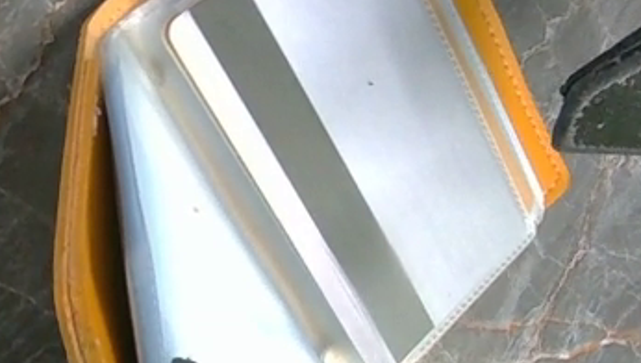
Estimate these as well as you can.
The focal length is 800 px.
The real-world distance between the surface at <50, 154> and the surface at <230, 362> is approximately 5.3 centimetres.
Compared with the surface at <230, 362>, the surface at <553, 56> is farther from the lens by 7.0 centimetres.
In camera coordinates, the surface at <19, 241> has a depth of 13.6 centimetres.
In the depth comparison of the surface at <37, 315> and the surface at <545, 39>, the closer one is the surface at <37, 315>.
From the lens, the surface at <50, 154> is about 14.0 centimetres away.
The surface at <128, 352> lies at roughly 11.2 centimetres from the camera.
